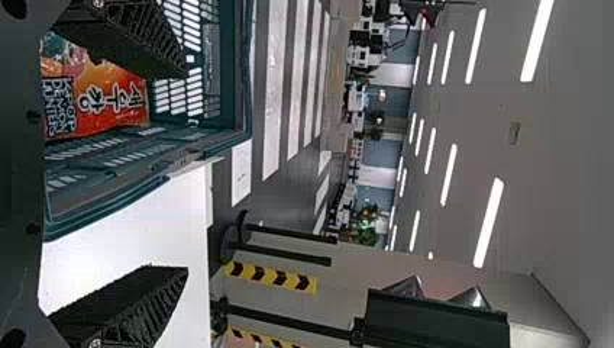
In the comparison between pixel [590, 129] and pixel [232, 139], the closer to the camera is pixel [232, 139].
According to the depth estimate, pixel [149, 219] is 50 centimeters from the camera.
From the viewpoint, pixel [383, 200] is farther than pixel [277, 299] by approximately 955 centimeters.
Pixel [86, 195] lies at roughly 21 centimeters from the camera.
